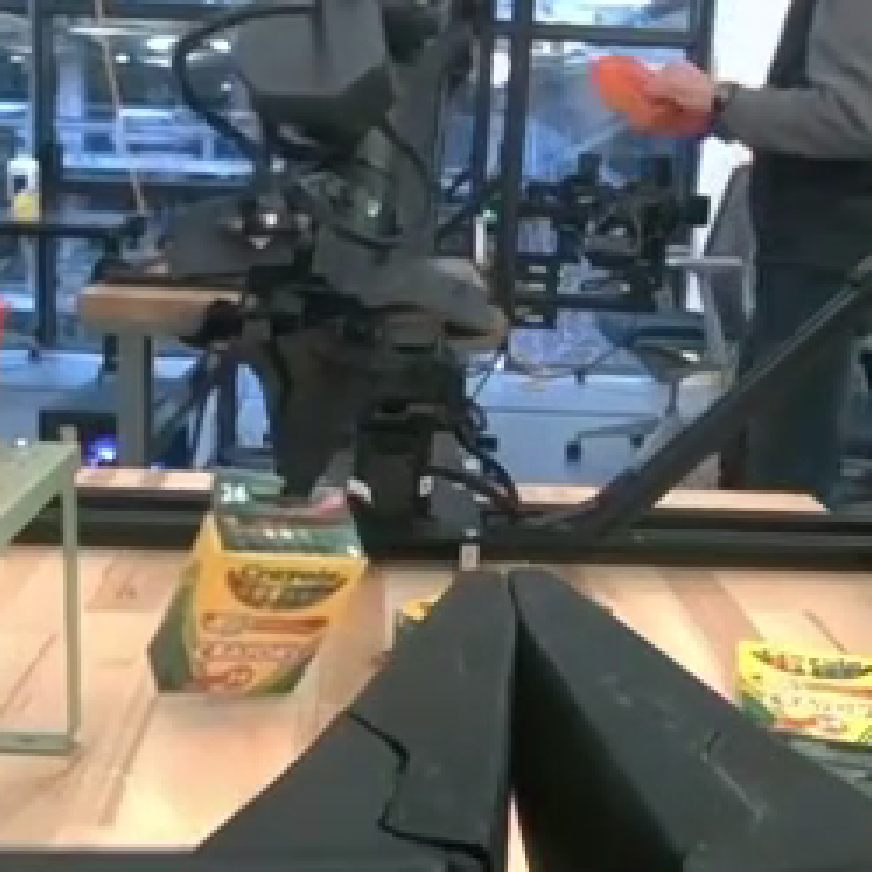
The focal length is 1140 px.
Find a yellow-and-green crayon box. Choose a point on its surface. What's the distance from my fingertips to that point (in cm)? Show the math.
Where the fingertips would meet: at (516, 617), depth ~ 11.0 cm
Yellow-and-green crayon box: at (267, 586), depth ~ 51.9 cm
Forward = object depth - fingertip depth = 51.9 - 11.0 = 40.9 cm
Right of the fingertips ~ -7.6 cm
Down from the fingertips ~ 5.8 cm
Distance = sqrt(forward**2 + right**2 + down**2) = sqrt(40.9**2 + (-7.6)**2 + 5.8**2) = 42.0 cm
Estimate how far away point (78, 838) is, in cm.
44.4
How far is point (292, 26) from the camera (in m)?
0.474
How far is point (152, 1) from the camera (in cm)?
368.6
